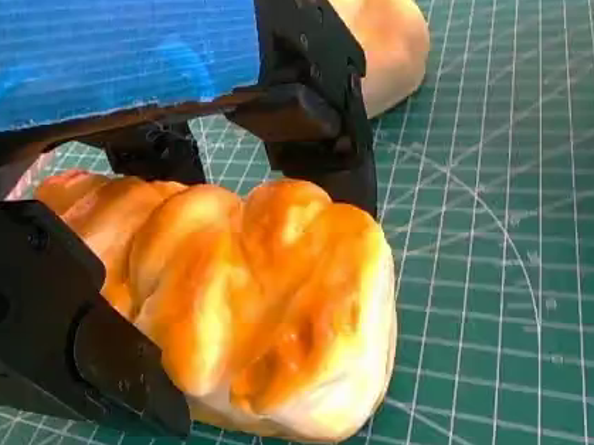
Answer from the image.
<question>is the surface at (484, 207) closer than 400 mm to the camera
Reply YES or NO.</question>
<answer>YES.</answer>
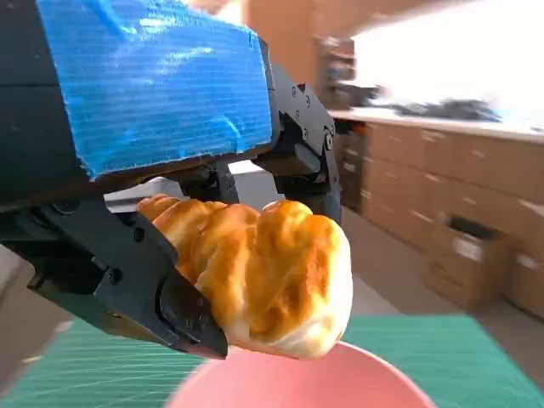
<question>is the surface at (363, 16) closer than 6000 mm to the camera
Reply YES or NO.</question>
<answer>YES.</answer>
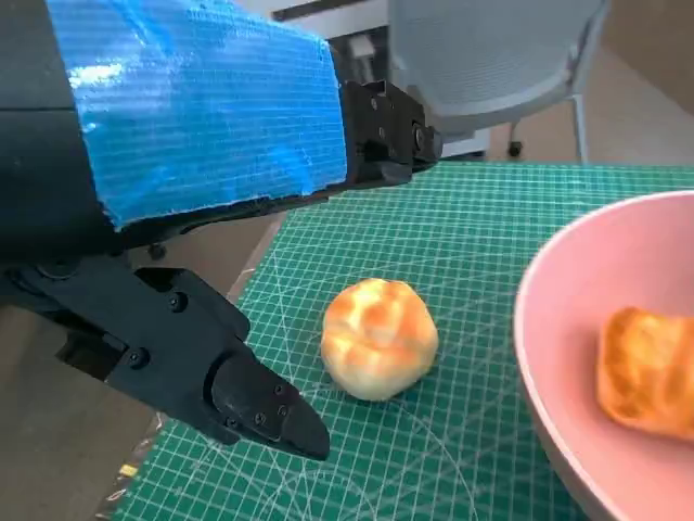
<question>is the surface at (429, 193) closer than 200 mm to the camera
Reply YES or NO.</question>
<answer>NO.</answer>
